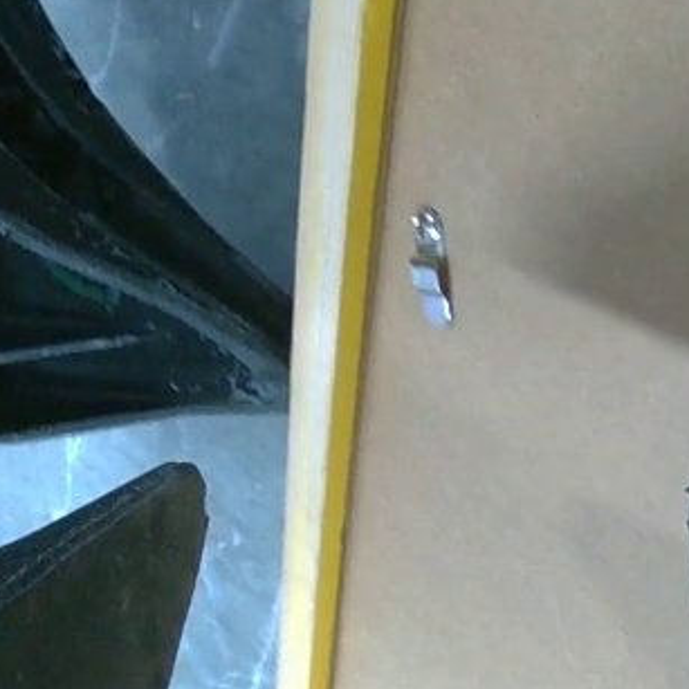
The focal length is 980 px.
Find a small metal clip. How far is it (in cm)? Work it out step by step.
Position in the image: (429, 232)
Opposite edges: (422, 207), (436, 325)
Apparent size = √((436 - 422)² + (325 - 207)²) = 119 px
True size ≈ 2.3 cm
Depth = focal length × true size / apparent size = 980 × 2.3 / 119 = 18.9 cm
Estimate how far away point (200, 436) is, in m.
0.314
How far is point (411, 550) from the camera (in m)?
0.225
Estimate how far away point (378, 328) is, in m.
0.206
